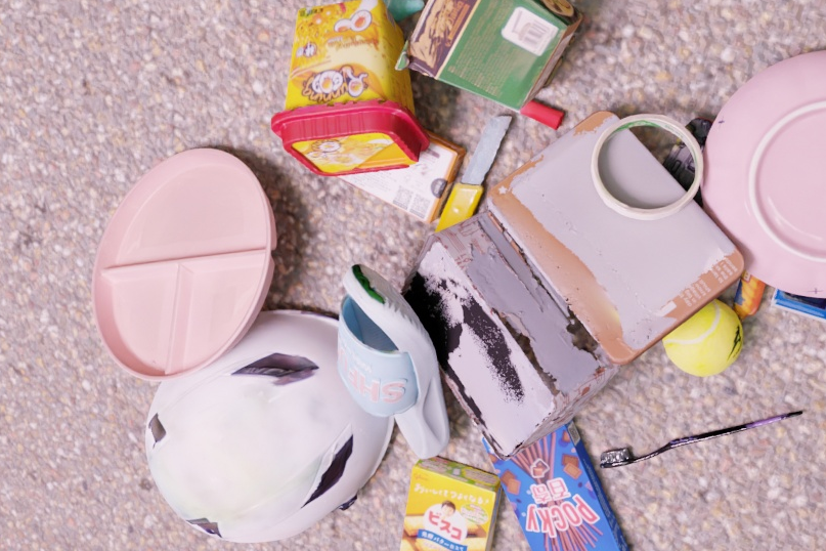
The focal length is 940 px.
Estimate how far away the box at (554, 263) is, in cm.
76.4
